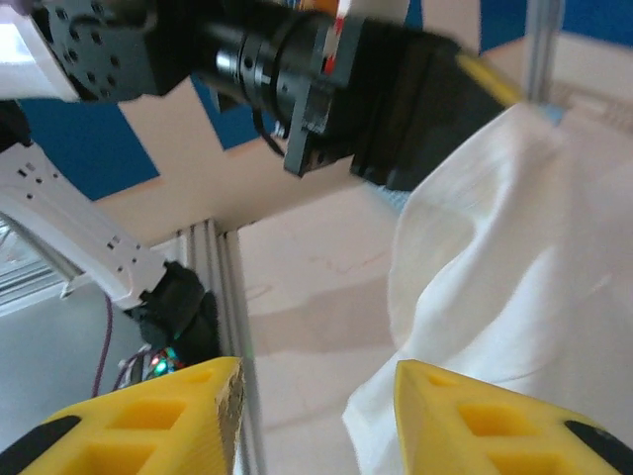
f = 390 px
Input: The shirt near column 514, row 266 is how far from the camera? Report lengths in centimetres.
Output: Around 15.9cm.
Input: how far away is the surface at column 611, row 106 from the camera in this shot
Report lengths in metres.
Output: Around 0.672m.
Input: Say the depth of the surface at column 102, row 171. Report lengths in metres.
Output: Around 0.676m.
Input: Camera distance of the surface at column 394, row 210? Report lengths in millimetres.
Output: Around 665mm.
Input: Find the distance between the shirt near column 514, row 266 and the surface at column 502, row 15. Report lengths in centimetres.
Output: Around 73.5cm.
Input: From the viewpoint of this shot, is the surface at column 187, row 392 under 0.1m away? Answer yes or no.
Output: Yes.
